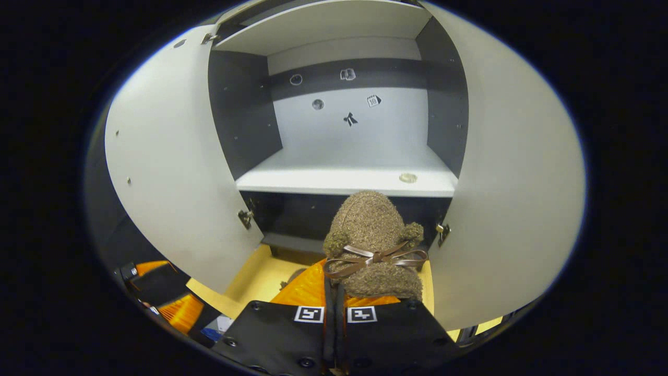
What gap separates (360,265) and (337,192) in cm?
18.4

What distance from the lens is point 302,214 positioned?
0.509 meters

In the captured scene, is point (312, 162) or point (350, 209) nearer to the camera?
point (350, 209)

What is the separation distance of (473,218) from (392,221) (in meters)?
0.144

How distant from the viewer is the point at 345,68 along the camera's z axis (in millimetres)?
361

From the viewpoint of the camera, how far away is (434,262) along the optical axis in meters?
0.275

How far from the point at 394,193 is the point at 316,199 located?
1.154ft

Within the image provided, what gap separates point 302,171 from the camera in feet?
1.171

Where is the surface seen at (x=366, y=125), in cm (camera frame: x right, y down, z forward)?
(9.5, -22.9, 46.2)

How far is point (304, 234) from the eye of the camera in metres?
0.433

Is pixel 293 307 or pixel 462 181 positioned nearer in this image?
pixel 293 307

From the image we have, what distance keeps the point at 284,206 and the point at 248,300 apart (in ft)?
1.269

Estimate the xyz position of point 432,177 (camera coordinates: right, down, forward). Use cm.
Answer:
(18.2, -3.0, 26.9)

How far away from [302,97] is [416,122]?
0.367 meters

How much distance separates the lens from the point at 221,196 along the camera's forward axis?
300mm

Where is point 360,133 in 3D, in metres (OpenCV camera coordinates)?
(0.079, -0.205, 0.481)

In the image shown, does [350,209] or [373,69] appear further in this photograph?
[373,69]

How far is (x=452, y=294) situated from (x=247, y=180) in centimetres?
50.0

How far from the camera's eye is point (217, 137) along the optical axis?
0.278 m

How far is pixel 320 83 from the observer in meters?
0.407

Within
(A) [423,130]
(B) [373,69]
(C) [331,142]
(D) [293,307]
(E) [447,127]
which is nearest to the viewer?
(D) [293,307]

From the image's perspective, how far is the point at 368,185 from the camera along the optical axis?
27.1 centimetres

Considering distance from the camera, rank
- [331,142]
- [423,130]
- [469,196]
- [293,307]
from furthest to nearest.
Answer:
[331,142], [423,130], [469,196], [293,307]
